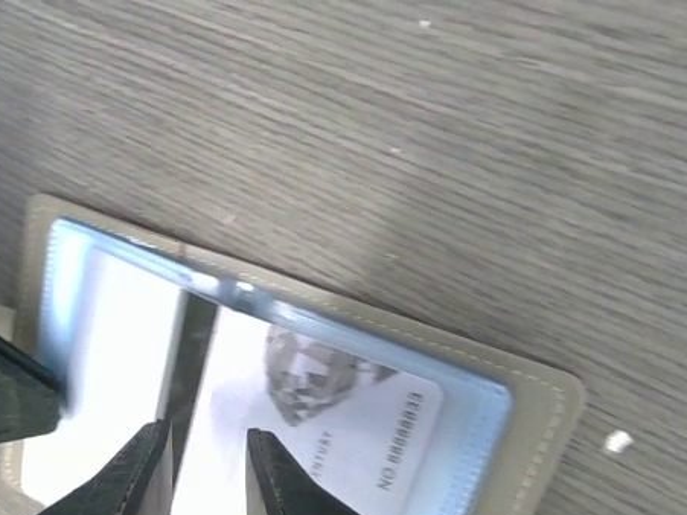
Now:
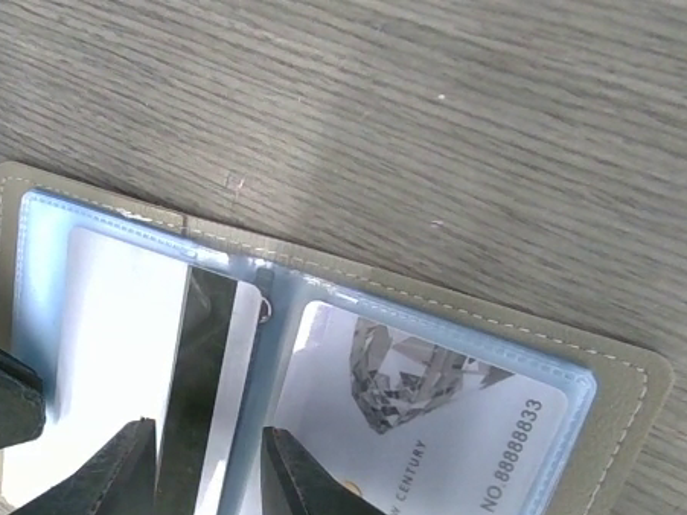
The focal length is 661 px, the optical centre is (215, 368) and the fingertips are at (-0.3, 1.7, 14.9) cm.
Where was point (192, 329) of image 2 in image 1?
[182, 342]
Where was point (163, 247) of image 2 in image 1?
[164, 270]
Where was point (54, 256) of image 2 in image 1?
[74, 275]
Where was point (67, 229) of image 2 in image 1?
[86, 252]
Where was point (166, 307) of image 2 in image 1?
[162, 321]
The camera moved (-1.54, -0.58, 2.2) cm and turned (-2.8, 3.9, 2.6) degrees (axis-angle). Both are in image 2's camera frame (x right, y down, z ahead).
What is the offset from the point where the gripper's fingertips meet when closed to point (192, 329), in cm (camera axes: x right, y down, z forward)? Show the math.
In image 1: (182, 342)
Lens distortion: small
Without the rotation = (182, 342) rotated by (2.8, -3.9, -2.6) degrees = (135, 312)
Parallax in x = 135 - 192 = -57 px
Pixels from centre = 135 - 215 = -80 px
Depth = (focal length × move right - pixels from centre × move ahead) / parallax = (661 × (-1.54) - (-80) × 2.2) / (-57) = (-1017.94 - (-176)) / (-57) = -841.94 / (-57) = 14.8 cm
Right of the camera = (x - centre x) × depth / focal length = (192 - 215) × 14.8 / 661 = -0.5 cm
Down from the camera = (y - centre y) × depth / focal length = (329 - 368) × 14.8 / 661 = -0.9 cm
From the fingertips = (right, down, depth) - fingertips = (-0.5, -0.9, 14.8) - (-0.3, 1.7, 14.9) = (-0.2, -2.6, -0.1) cm
Would closing now pinch that exact spot? no
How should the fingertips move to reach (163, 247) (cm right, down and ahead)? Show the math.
In image 1: (164, 270)
Lens distortion: small
Without the rotation = (164, 270) rotated by (2.8, -3.9, -2.6) degrees = (113, 239)
Parallax in x = 113 - 163 = -50 px
Pixels from centre = 113 - 215 = -102 px
Depth = (focal length × move right - pixels from centre × move ahead) / parallax = (661 × (-1.54) - (-102) × 2.2) / (-50) = (-1017.94 - (-224.4)) / (-50) = -793.54 / (-50) = 15.9 cm
Right of the camera = (x - centre x) × depth / focal length = (163 - 215) × 15.9 / 661 = -1.3 cm
Down from the camera = (y - centre y) × depth / focal length = (247 - 368) × 15.9 / 661 = -2.9 cm
From the fingertips = (right, down, depth) - fingertips = (-1.3, -2.9, 15.9) - (-0.3, 1.7, 14.9) = (-1.0, -4.6, 1.0) cm
Would closing now pinch that exact spot? no
